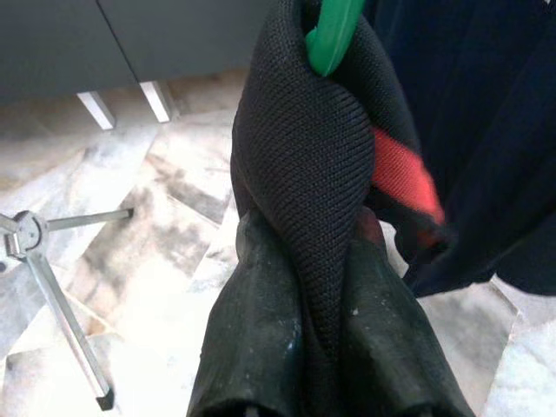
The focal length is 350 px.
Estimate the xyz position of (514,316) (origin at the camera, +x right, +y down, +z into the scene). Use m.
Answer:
(0.471, 0.214, 0.686)

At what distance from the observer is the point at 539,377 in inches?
24.64

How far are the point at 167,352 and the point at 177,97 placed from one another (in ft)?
2.617

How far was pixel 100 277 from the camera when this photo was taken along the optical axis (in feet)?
2.706

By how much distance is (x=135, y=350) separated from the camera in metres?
0.723

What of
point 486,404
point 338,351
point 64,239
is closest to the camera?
point 338,351

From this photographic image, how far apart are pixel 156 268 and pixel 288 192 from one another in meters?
0.823

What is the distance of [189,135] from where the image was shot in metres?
1.050

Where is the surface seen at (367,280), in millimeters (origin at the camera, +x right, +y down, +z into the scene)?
(16, 13, 62)

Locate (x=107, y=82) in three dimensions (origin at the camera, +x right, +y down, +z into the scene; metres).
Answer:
(-0.429, -0.317, 0.865)

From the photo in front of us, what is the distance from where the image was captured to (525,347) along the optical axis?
65.4 cm

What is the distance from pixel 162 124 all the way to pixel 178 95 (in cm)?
13.3

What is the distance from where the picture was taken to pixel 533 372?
631mm

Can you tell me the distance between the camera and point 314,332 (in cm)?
6.1

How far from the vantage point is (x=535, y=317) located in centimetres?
68.2

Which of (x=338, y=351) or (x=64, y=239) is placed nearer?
(x=338, y=351)

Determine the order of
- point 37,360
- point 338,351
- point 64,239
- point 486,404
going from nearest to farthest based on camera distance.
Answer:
point 338,351
point 486,404
point 37,360
point 64,239

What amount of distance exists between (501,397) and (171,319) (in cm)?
65.1

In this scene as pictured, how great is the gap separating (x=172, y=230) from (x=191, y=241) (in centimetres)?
6.4

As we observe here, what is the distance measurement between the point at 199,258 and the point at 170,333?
176 mm

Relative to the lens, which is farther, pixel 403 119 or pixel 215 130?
pixel 215 130

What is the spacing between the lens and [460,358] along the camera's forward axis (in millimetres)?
656

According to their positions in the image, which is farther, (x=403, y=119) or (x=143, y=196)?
(x=143, y=196)
